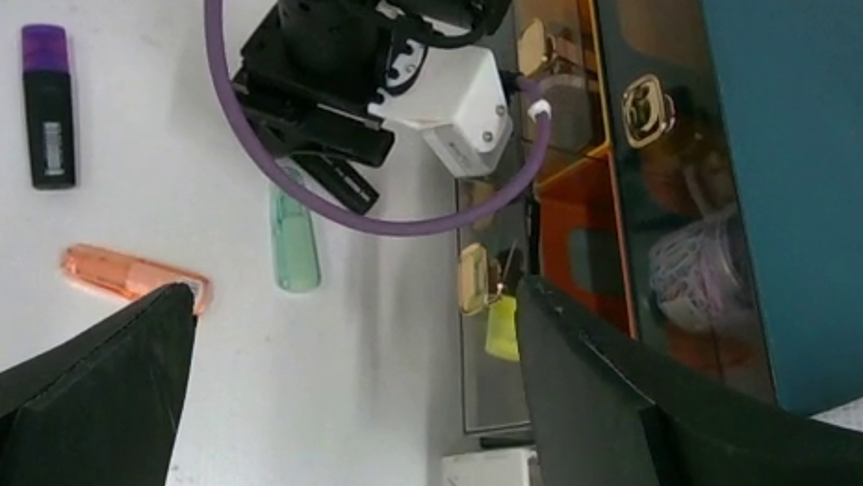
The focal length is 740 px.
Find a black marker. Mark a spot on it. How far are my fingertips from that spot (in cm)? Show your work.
Where the fingertips would meet: pixel (354, 299), depth ≈ 14.9 cm
Black marker: pixel (45, 41), depth ≈ 44.5 cm
Forward = object depth − fingertip depth = 44.5 − 14.9 = 29.6 cm
Right of the fingertips ≈ -19.9 cm
Down from the fingertips ≈ -11.8 cm
Straight-line distance = √(forward² + right² + down²) = √(29.6² + (-19.9)² + (-11.8)²) = 37.6 cm
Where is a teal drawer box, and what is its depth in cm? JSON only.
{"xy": [791, 160], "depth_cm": 37.2}
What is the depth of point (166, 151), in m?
0.470
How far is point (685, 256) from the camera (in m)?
0.368
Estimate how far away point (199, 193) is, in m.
0.471
